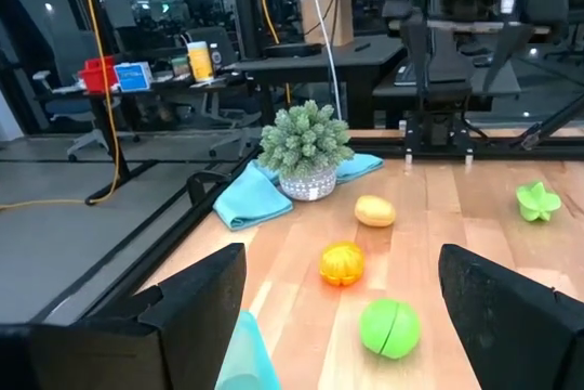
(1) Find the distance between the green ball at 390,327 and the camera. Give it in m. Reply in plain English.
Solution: The camera is separated from the green ball at 390,327 by 0.288 m.
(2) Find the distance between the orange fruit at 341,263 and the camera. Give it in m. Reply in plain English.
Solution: The camera is separated from the orange fruit at 341,263 by 0.377 m.
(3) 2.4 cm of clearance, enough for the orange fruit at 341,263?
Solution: no
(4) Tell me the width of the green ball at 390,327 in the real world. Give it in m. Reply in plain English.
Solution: Width-wise, the green ball at 390,327 comes in at 0.051 m.
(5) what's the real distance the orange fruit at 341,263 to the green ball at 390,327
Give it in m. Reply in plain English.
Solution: The distance from the orange fruit at 341,263 to the green ball at 390,327 is 0.102 m.
